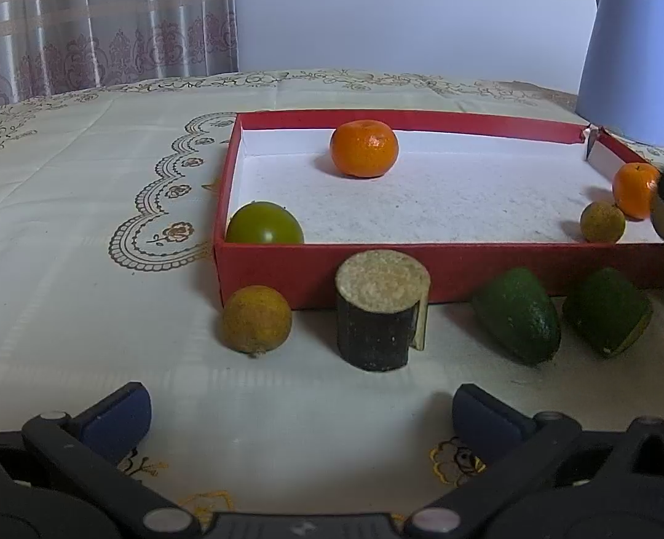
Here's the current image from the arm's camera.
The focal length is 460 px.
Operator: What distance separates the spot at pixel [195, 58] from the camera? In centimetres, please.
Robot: about 118.5 cm
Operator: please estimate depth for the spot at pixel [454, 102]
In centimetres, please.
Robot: about 51.6 cm
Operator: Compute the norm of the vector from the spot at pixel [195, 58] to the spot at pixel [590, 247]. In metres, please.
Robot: about 1.268 m
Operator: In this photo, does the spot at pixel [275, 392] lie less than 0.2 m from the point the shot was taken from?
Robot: yes
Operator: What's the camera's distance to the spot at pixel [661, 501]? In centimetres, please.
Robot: about 5.4 cm
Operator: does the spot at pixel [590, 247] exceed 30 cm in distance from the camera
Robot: no
